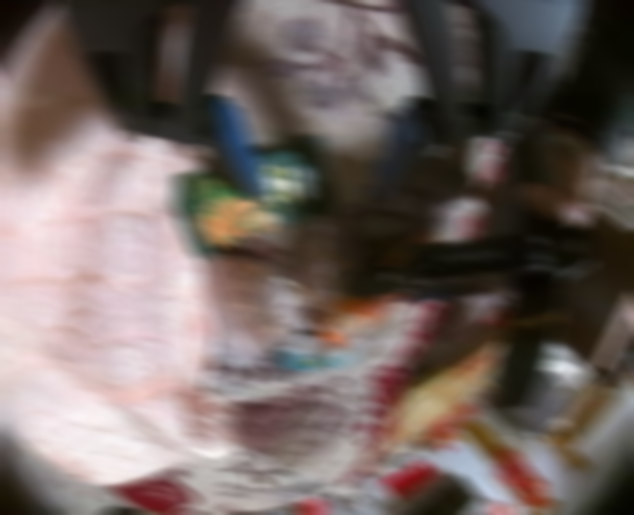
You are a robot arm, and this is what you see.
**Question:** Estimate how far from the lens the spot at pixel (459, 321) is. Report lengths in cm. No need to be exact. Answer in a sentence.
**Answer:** Looking through the camera, the spot at pixel (459, 321) is about 35 cm away.

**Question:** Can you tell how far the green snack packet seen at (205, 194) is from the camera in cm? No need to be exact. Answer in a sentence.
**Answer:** The z-distance from the camera to the green snack packet seen at (205, 194) is 12 cm.

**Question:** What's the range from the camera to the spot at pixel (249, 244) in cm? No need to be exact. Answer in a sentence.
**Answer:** Measured from the camera, the spot at pixel (249, 244) is 16 cm away.

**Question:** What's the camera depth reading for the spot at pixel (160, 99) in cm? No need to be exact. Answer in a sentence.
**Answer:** Along the camera's viewing axis, the spot at pixel (160, 99) is 6 cm out.

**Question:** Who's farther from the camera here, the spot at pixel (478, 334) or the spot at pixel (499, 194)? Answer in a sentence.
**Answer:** Of the spot at pixel (478, 334) and the spot at pixel (499, 194), the one sitting further away is the spot at pixel (478, 334).

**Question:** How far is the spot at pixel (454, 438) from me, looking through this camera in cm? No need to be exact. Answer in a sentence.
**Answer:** The depth at the spot at pixel (454, 438) is 160 cm.

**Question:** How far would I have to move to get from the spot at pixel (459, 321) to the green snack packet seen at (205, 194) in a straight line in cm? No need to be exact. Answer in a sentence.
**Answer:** Measured in 3D, the distance from the spot at pixel (459, 321) to the green snack packet seen at (205, 194) is 40 cm.

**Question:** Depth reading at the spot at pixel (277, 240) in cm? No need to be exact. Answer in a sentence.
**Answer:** The spot at pixel (277, 240) is at a depth of 17 cm.

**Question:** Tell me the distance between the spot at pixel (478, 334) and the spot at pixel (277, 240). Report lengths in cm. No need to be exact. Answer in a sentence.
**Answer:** The distance of the spot at pixel (478, 334) from the spot at pixel (277, 240) is about 84 cm.

